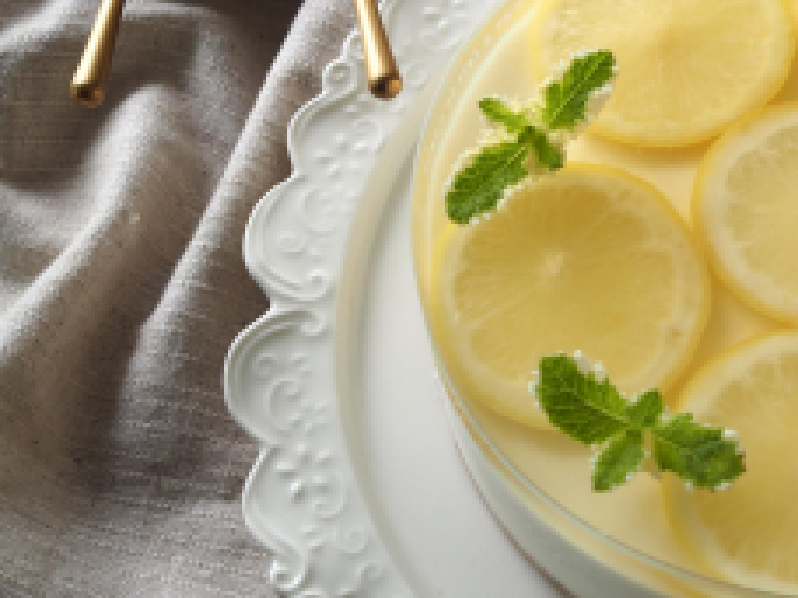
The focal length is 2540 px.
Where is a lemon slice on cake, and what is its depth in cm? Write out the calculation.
Location: (568, 288)
Endpoints: (435, 326), (698, 253)
Span in pixels = √((698 - 435)² + (326 - 253)²) = 273 px
Actual span ≈ 5.1 cm
Depth = focal length × actual span / span in pixels = 2540 × 5.1 / 273 = 47.5 cm
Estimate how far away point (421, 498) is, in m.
0.485
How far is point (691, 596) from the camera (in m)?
0.442
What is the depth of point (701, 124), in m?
0.497
